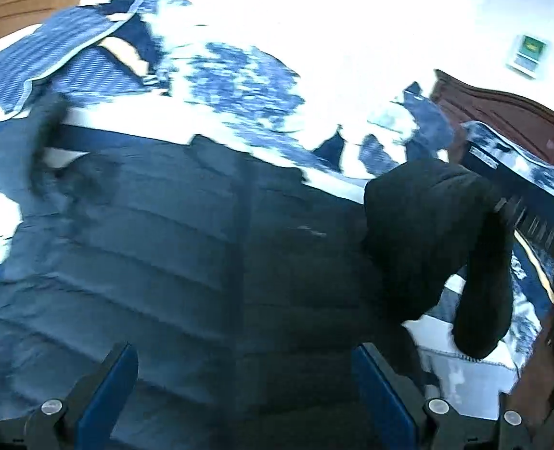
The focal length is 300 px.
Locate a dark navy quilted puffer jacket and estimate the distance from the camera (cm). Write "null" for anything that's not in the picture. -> x=167, y=243, 31.3cm
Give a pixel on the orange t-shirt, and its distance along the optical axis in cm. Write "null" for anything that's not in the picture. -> null
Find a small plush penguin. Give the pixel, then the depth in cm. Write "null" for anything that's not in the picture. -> null
